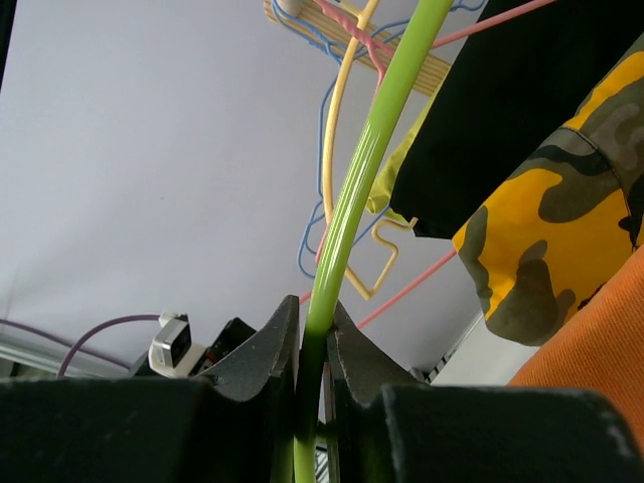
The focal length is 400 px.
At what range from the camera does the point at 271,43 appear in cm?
60.8

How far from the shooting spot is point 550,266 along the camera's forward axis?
24.9cm

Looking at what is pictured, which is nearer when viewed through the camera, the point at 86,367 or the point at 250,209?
the point at 250,209

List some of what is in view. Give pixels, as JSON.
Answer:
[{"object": "hanger", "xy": [377, 131]}]

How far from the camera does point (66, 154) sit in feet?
2.16

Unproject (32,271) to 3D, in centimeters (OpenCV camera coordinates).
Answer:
(-55.3, 5.0, 74.5)

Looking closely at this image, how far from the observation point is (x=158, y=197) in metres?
0.70

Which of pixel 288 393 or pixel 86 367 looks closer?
pixel 288 393

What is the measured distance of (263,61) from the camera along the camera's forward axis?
0.62 meters

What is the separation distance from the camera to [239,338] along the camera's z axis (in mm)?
502

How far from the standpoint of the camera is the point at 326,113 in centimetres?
65.6

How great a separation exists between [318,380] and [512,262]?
18.8 cm

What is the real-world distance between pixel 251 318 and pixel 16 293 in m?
0.46

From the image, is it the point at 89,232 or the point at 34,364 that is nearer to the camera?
the point at 89,232

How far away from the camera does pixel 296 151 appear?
68.1cm

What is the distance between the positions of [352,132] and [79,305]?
633 millimetres

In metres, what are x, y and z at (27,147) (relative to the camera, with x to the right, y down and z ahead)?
(-0.491, -0.163, 0.651)

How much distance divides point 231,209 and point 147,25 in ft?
1.03
